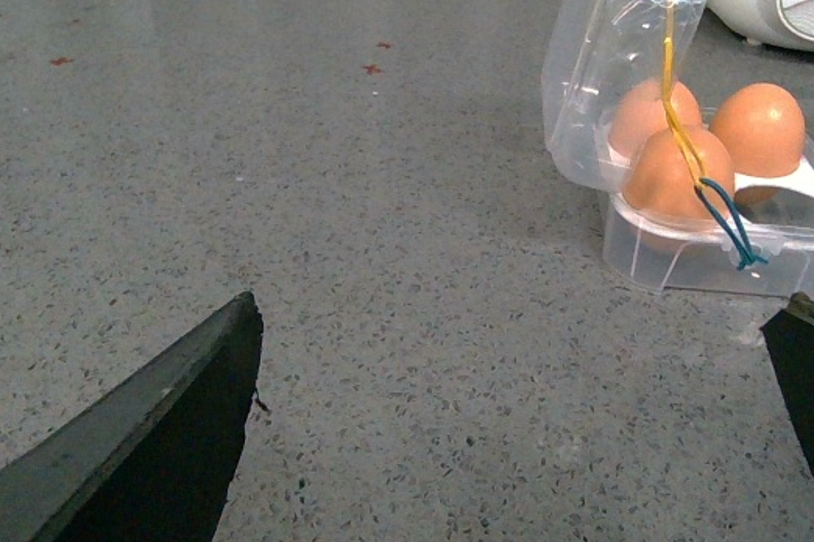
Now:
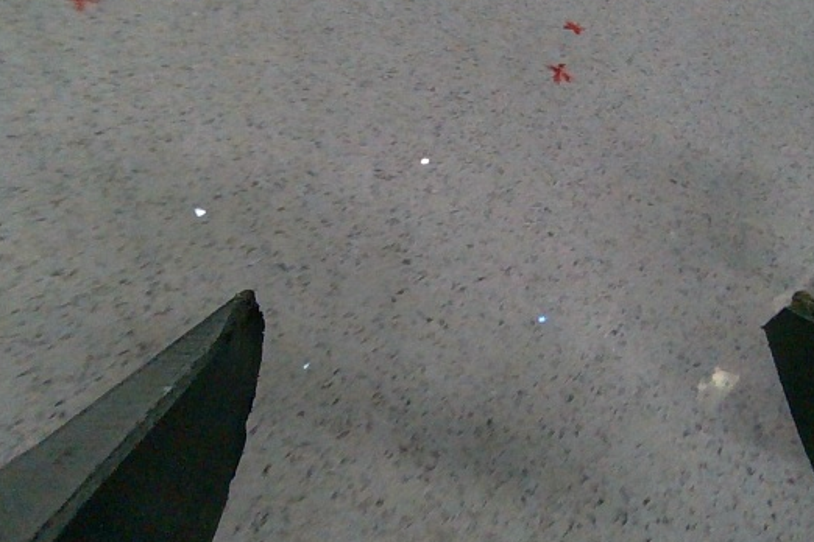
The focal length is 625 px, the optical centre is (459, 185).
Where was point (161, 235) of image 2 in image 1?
[27, 192]
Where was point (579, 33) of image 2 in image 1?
[389, 47]
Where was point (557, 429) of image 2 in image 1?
[363, 249]
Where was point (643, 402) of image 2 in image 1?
[435, 226]
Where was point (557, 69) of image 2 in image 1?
[370, 67]
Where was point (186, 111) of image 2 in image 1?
[52, 125]
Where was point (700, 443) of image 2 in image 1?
[483, 242]
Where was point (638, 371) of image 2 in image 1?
[432, 211]
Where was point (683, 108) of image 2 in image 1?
[474, 75]
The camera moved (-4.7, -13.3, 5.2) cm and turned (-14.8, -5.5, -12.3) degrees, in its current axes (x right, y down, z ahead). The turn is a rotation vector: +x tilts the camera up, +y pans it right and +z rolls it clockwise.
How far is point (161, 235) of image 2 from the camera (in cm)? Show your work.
In image 1: (27, 192)
Lens distortion: small
With the camera's turn undone = (27, 192) rotated by (14.8, 5.5, 12.3) degrees = (117, -54)
Shift in y = -54 - 235 = -289 px
Pixels from centre = -54 - 185 = -239 px
Depth = (focal length * move down - pixels from centre * move ahead) / shift = (625 * (-13.3) - (-239) * 5.2) / (-289) = (-8312.5 - (-1242.8)) / (-289) = -7069.7 / (-289) = 24.5 cm
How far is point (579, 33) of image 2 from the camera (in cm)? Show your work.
In image 1: (389, 47)
Lens distortion: small
With the camera's turn undone = (389, 47) rotated by (14.8, 5.5, 12.3) degrees = (498, -141)
Shift in y = -141 - 33 = -174 px
Pixels from centre = -141 - 185 = -326 px
Depth = (focal length * move down - pixels from centre * move ahead) / shift = (625 * (-13.3) - (-326) * 5.2) / (-174) = (-8312.5 - (-1695.2)) / (-174) = -6617.3 / (-174) = 38.0 cm
